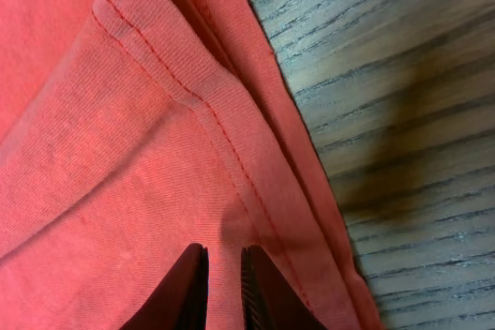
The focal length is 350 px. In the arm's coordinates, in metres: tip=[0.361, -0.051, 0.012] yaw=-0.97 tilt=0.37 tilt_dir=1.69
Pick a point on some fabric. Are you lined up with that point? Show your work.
Fabric: pixel (95, 140)
Going straight down, the gripper lands at: (238, 234)
Offset right in the image: about -0.048 m
Offset up in the image: about 0.028 m
Image right, in the arm's axes = (cos(yaw), sin(yaw)) = (cos(-0.97), sin(-0.97)) = (0.565, -0.825)
Image up, in the arm's axes = (-sin(yaw), cos(yaw)) = (0.825, 0.565)
Move = offset right * image right + offset up * image up = -0.048 * (0.565, -0.825) + 0.028 * (0.825, 0.565) = (-0.004, 0.055) m
Goal = tip + move = (0.361, -0.051) + (-0.004, 0.055) = (0.357, 0.004) m
Length of the move = sqrt((-0.004)^2 + 0.055^2) = 0.055 m
Lined up (within 0.02 m)? 0.055 >= 0.02, so no
